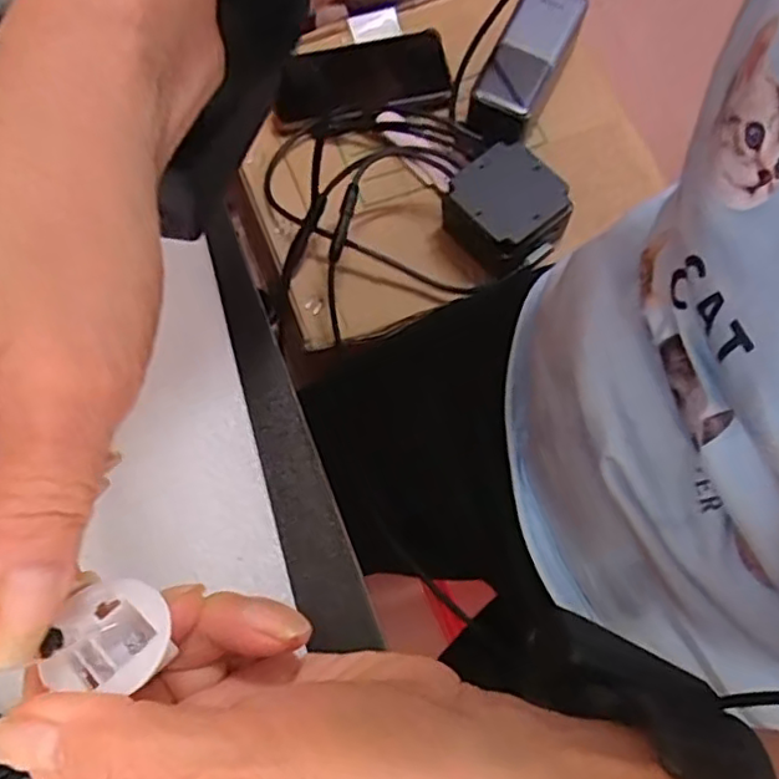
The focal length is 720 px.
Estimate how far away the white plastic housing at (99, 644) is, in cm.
18.5
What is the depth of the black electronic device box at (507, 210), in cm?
57.2
